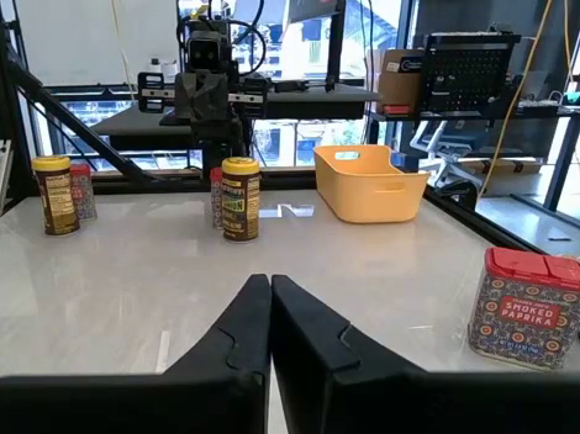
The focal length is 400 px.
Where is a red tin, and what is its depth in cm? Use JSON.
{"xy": [530, 307], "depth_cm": 30.5}
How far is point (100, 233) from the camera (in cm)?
57.4
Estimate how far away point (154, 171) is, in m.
0.808
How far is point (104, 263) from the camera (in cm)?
49.3
